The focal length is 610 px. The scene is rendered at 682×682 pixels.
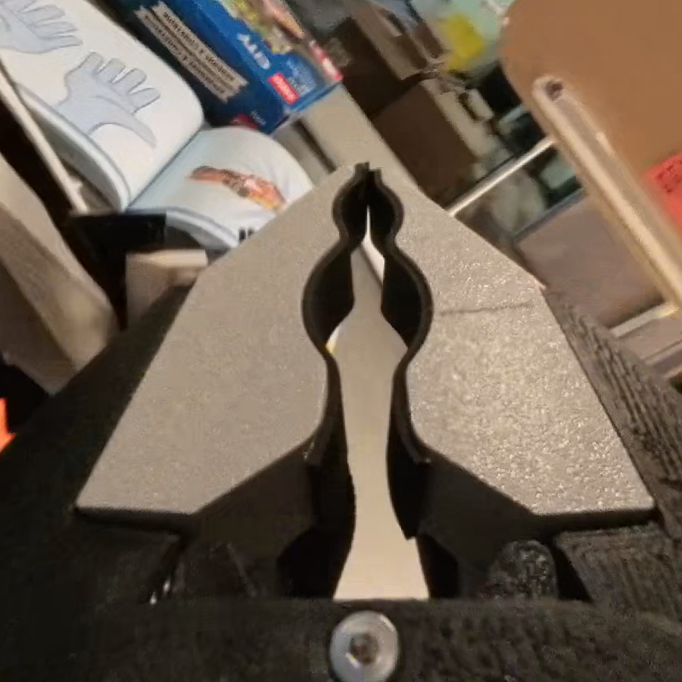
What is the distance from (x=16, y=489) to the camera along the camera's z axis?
0.241 feet

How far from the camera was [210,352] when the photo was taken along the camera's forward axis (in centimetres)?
8.7

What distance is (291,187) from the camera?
0.320 meters

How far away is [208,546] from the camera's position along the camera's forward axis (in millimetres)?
68

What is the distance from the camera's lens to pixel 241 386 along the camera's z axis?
8.2cm

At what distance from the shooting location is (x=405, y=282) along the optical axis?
0.101 metres

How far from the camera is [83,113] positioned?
0.244 m

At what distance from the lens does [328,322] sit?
105 mm
